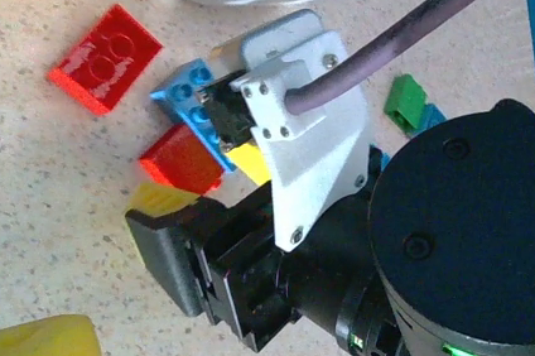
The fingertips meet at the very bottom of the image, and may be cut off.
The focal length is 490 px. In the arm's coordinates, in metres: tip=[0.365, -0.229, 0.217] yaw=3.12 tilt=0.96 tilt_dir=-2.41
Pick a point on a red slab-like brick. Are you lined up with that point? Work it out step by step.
Red slab-like brick: pixel (100, 68)
Spot straight below the gripper: (37, 269)
Gap right in the picture ≈ 0.016 m
Gap up in the picture ≈ 0.099 m
Picture right, in the arm's axes = (cos(yaw), sin(yaw)) = (cos(3.12), sin(3.12)) = (-1.000, 0.022)
Picture up, in the arm's axes = (-sin(yaw), cos(yaw)) = (-0.022, -1.000)
Move = gap right · picture right + gap up · picture up = 0.016 · (-1.000, 0.022) + 0.099 · (-0.022, -1.000) = (-0.018, -0.099) m
Goal = tip + move = (0.365, -0.229) + (-0.018, -0.099) = (0.347, -0.328) m
Length of the move = √((-0.018)² + (-0.099)²) = 0.101 m
Lined up (within 0.02 m)? 0.101 ≥ 0.02, so no
